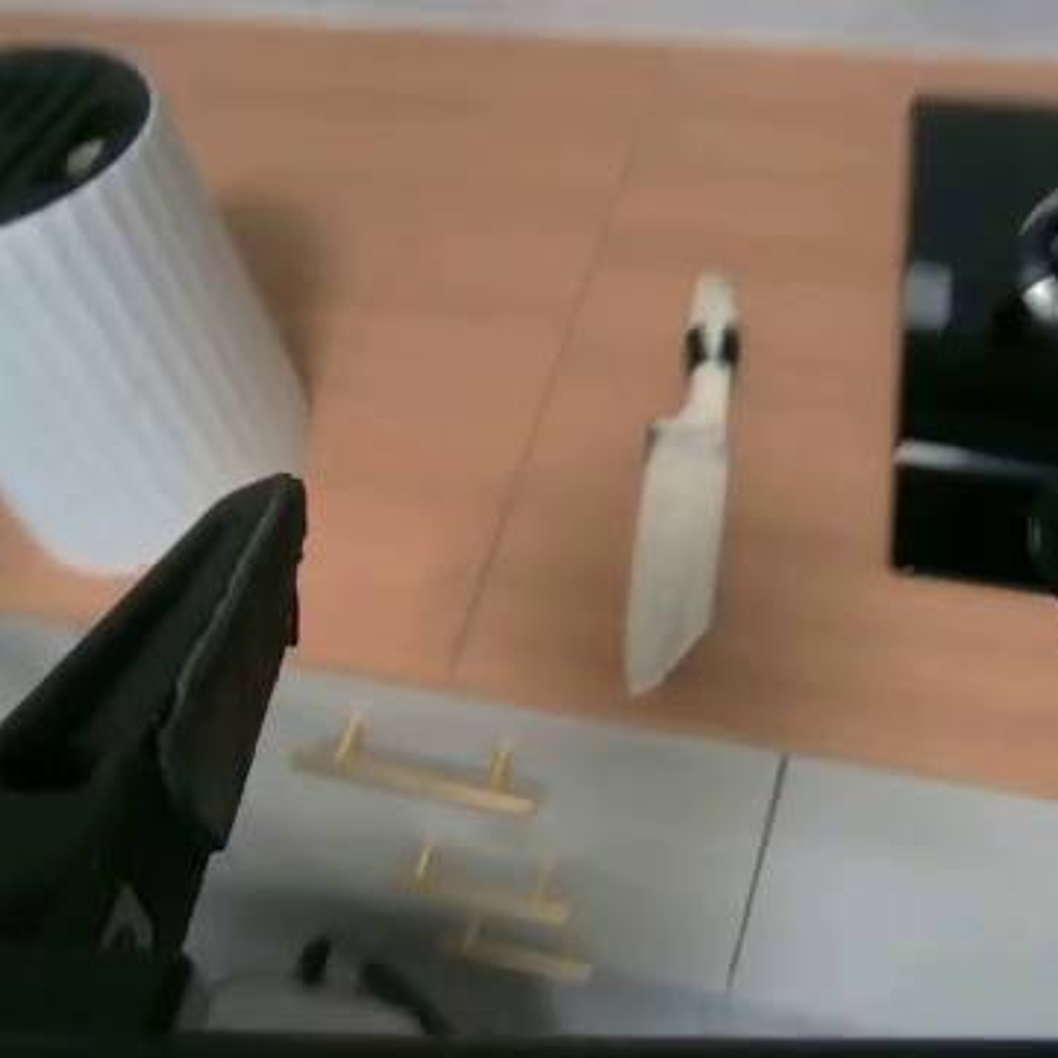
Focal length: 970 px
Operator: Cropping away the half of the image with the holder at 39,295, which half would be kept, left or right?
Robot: Right.
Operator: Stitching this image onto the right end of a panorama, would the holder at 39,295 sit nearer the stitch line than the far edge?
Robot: Yes.
